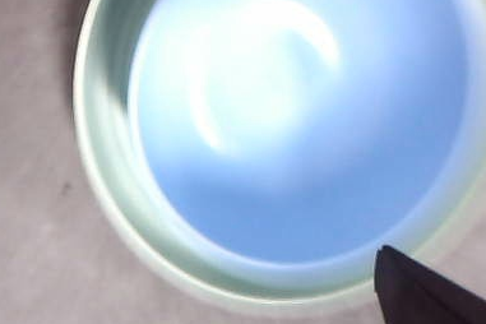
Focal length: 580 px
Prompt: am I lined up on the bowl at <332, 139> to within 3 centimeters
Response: no

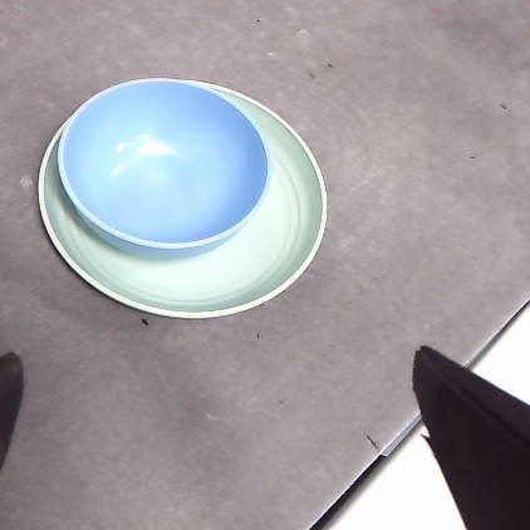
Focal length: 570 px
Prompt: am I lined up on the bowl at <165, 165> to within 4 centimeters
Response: no

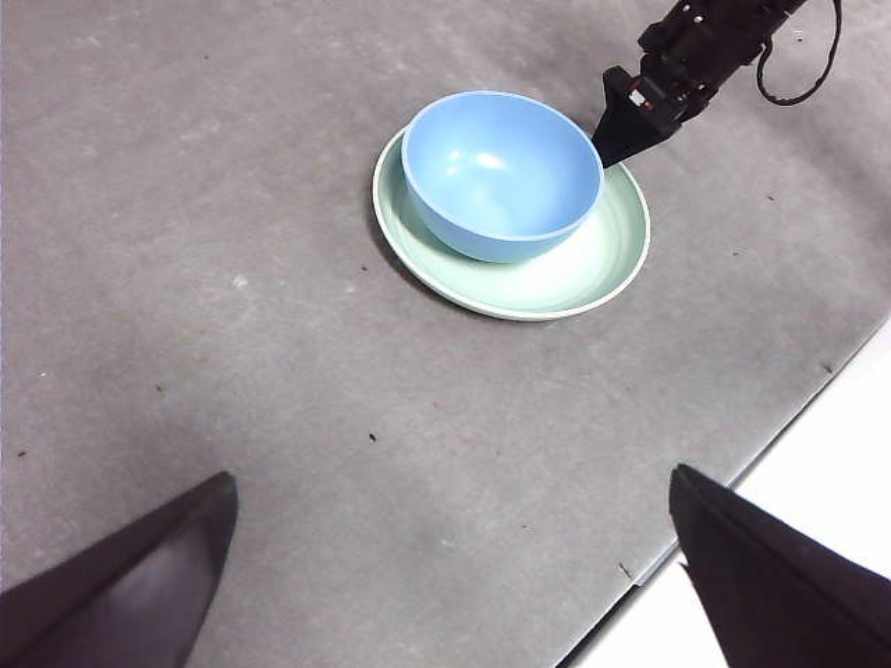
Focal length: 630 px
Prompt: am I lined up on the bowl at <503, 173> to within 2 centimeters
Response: no

